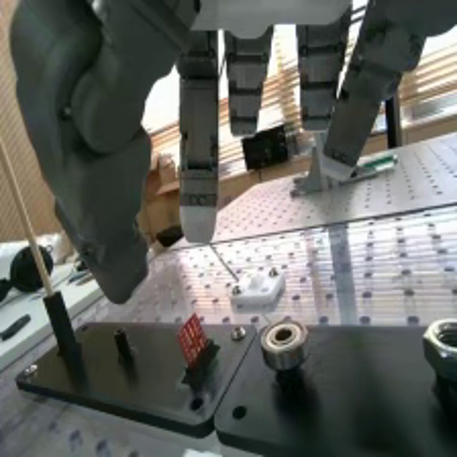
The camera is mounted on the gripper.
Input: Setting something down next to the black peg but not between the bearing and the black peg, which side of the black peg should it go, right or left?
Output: left
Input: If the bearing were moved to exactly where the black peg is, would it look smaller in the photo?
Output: yes
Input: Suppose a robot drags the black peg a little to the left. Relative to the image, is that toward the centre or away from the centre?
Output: away from the centre
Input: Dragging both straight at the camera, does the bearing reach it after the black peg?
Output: no
